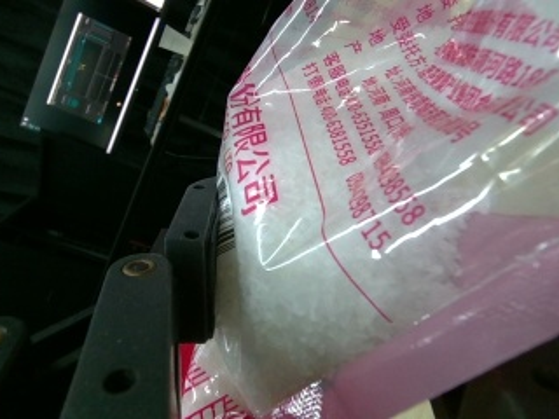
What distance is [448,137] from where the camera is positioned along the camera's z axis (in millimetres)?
77

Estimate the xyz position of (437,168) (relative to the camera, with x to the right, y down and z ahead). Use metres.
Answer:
(0.030, -0.008, 0.073)

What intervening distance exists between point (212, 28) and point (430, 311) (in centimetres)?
114.0

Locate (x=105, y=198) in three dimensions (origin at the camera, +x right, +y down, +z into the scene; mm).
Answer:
(-755, -49, 1605)

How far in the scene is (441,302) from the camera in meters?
0.066

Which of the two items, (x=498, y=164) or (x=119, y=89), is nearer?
(x=498, y=164)

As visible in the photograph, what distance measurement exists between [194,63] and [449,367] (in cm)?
116.1

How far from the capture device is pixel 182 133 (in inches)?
62.09

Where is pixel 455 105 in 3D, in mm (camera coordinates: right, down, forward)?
(37, -22, 83)

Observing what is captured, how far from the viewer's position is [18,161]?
1.647m

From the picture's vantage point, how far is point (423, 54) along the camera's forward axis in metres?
0.094

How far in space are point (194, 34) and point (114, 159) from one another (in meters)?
0.661

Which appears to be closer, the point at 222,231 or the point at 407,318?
the point at 407,318

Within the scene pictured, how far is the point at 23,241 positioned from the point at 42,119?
47.7 cm

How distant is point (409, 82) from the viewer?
9.2 centimetres

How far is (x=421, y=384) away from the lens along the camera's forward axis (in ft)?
0.203

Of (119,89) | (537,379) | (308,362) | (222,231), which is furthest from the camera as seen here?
(119,89)

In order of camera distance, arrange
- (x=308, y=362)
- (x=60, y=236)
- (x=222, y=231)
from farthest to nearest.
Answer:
(x=60, y=236) > (x=222, y=231) > (x=308, y=362)

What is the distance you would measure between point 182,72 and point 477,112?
3.760 feet

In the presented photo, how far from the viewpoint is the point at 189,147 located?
160.6 cm

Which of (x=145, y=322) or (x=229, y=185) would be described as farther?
(x=229, y=185)

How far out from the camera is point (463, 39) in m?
0.089

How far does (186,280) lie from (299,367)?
31 mm
